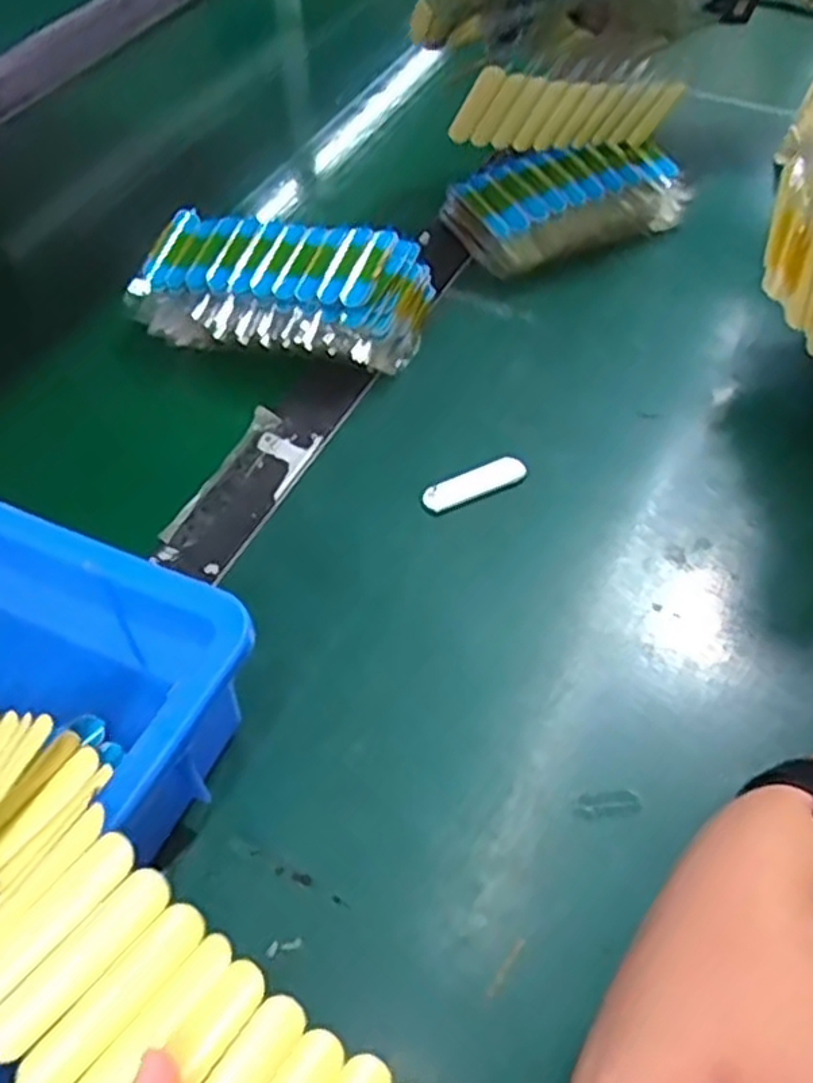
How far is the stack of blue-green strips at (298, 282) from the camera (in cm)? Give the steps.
Endpoints: (140, 268), (430, 308)
True size ≈ 18.3 cm
Size in pixels = √((430 − 140)² + (308 − 268)²) = 293 px
Focal length ≈ 870 px
Distance = focal length × true size ÷ size in pixels = 870 × 18.3 ÷ 293 = 54.3 cm
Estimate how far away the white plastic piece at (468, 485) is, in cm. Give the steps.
Endpoints: (422, 505), (525, 464)
True size ≈ 6.1 cm
Size in pixels = √((525 − 422)² + (505 − 464)²) = 111 px
Distance = focal length × true size ÷ size in pixels = 870 × 6.1 ÷ 111 = 47.8 cm
